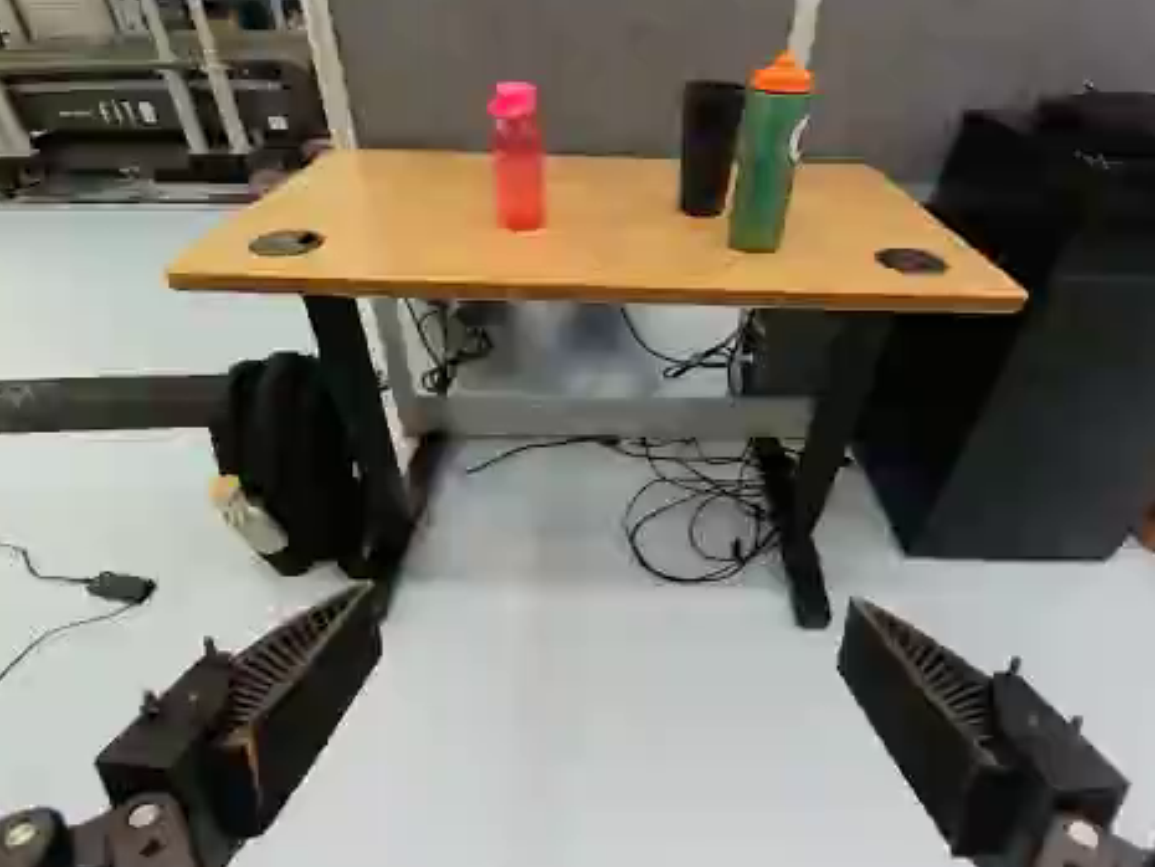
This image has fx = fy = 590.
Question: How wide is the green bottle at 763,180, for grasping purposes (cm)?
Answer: Something like 7.8 centimetres.

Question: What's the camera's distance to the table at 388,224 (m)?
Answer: About 0.850 metres.

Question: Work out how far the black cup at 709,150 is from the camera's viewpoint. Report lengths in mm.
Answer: Close to 828 millimetres.

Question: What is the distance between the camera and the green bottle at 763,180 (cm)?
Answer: It's roughly 72.8 centimetres from the lens.

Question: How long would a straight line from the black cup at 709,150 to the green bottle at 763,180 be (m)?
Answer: Best guess: 0.144 metres.

